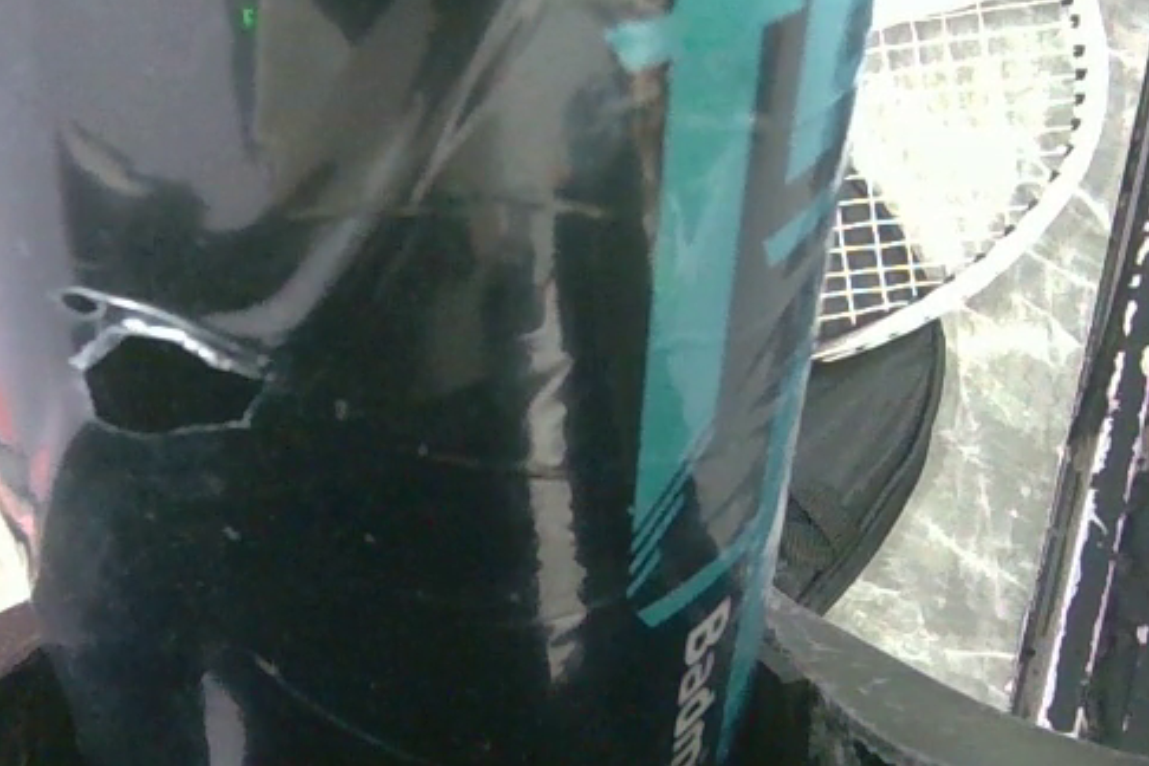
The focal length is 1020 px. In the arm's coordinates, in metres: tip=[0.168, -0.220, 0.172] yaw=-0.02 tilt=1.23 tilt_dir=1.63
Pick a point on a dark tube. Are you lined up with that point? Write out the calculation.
Dark tube: pixel (362, 117)
Going straight down, the gripper lands at: (440, 537)
Error right in the picture ~ 0.022 m, ignoring height (the point only appears left of the landing spot because of the viewpoint)
Error up in the picture ~ -0.002 m
Picture right, in the arm's axes = (cos(yaw), sin(yaw)) = (cos(-0.02), sin(-0.02)) = (1.000, -0.020)
Picture up, in the arm's axes = (-sin(yaw), cos(yaw)) = (0.020, 1.000)
Move = error right * picture right + error up * picture up = 0.022 * (1.000, -0.020) + (-0.002) * (0.020, 1.000) = (0.022, -0.002) m
Target = tip + move = (0.168, -0.220) + (0.022, -0.002) = (0.190, -0.222) m
Distance to move = sqrt(0.022**2 + (-0.002)**2) = 0.022 m
Lined up (within 0.02 m)? 0.022 >= 0.02, so no
